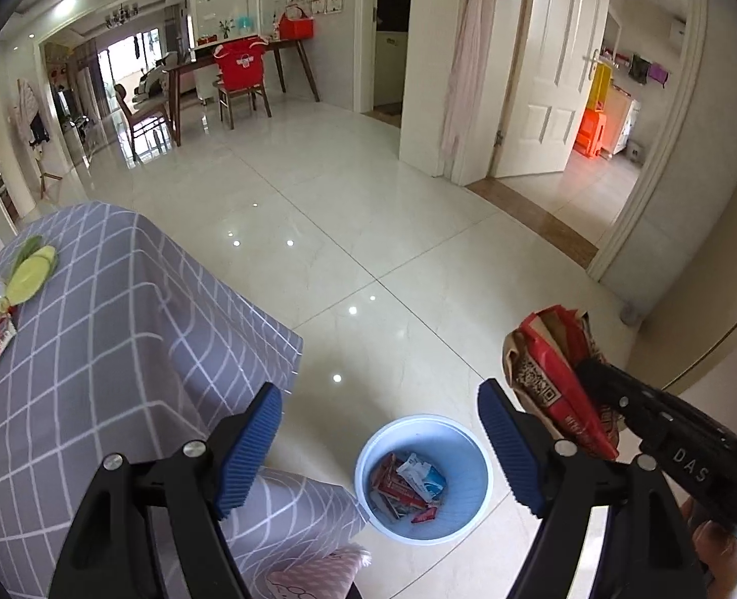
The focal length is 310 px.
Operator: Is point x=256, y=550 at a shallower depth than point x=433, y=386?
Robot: Yes
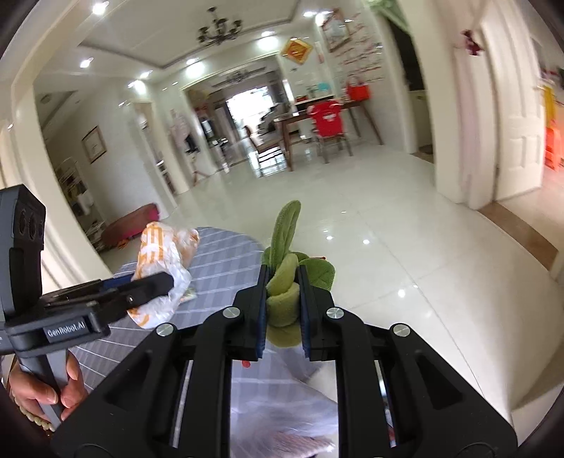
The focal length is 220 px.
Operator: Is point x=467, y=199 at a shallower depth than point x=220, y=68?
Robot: Yes
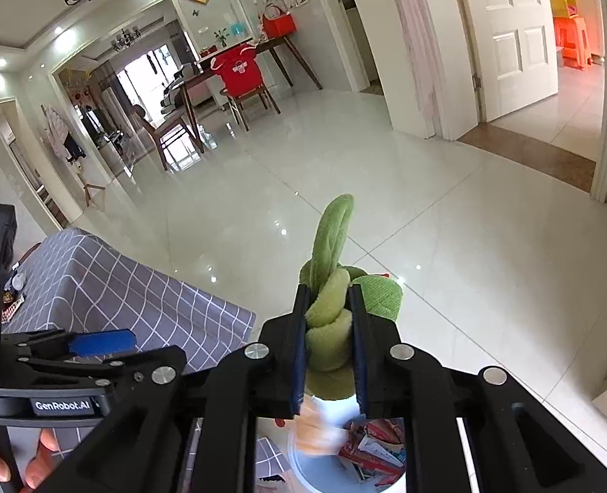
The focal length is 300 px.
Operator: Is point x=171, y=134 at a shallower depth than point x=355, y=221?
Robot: No
